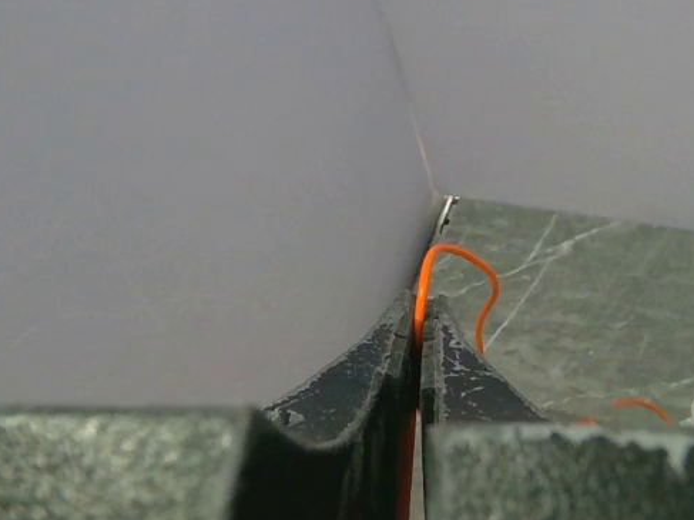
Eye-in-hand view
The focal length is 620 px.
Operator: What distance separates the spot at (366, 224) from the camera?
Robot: 57.7 cm
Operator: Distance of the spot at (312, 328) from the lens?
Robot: 51.9 cm
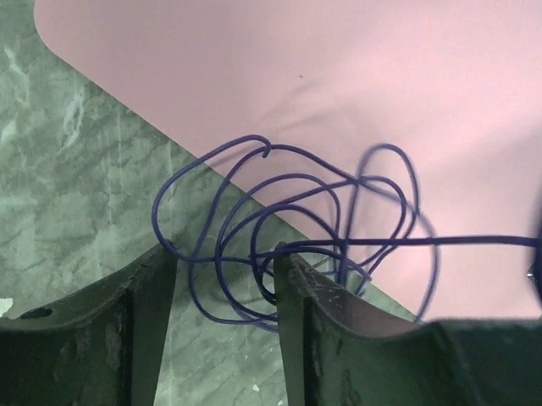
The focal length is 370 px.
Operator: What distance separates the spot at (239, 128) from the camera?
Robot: 15.1 cm
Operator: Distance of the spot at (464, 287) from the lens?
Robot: 21.7 cm
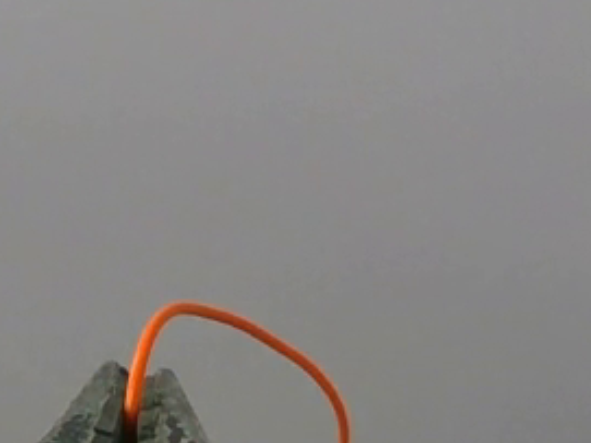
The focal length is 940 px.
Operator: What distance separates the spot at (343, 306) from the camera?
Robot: 62.8 cm
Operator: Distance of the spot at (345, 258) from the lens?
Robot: 61.3 cm
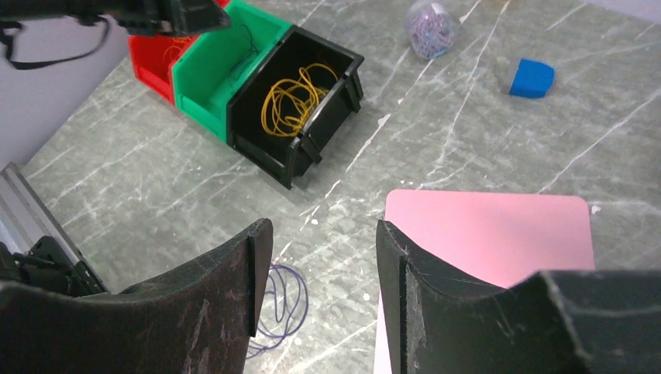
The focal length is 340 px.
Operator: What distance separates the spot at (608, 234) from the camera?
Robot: 35.1 cm
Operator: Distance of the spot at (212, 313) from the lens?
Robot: 7.9 cm
